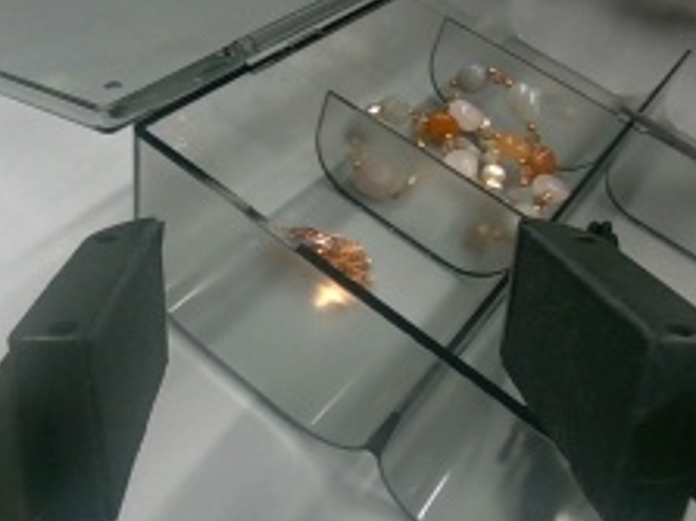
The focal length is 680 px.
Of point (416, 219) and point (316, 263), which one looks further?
point (416, 219)

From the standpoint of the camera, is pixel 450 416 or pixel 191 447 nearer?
pixel 450 416

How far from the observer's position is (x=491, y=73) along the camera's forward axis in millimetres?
199

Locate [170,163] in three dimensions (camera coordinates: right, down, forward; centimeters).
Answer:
(-2.9, -1.5, 10.7)

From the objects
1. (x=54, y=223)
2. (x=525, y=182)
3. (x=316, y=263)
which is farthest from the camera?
(x=525, y=182)

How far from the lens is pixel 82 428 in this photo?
0.069 meters

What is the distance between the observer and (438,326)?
156mm

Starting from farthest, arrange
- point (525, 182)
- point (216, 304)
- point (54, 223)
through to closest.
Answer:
1. point (525, 182)
2. point (54, 223)
3. point (216, 304)

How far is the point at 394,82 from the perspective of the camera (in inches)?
7.60

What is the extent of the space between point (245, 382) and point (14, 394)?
0.232 ft

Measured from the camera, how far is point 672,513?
74 mm

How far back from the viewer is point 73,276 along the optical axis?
7.9cm

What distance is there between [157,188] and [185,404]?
0.043 meters

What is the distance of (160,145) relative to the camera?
0.108 m

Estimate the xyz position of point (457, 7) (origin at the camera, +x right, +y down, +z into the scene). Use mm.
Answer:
(31, -74, 204)

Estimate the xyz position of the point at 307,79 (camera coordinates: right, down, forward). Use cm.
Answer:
(-0.9, -4.0, 15.1)

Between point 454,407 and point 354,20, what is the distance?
94 mm

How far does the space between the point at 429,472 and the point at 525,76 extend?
12.4cm

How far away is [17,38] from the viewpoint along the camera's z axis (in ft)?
0.618

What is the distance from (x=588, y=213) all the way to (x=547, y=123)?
0.028m

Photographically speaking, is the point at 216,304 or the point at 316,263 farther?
the point at 216,304

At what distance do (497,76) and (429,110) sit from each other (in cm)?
2.1

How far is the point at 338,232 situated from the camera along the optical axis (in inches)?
6.56
